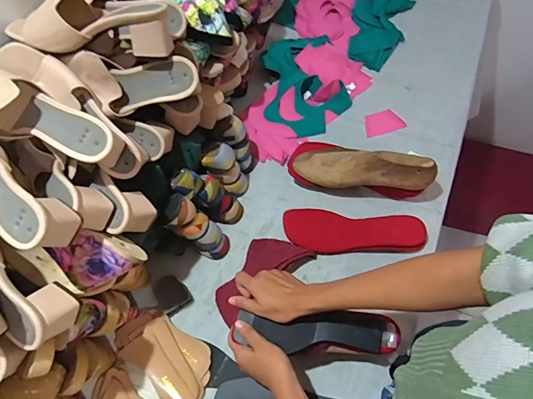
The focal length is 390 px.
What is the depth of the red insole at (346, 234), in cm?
69.1
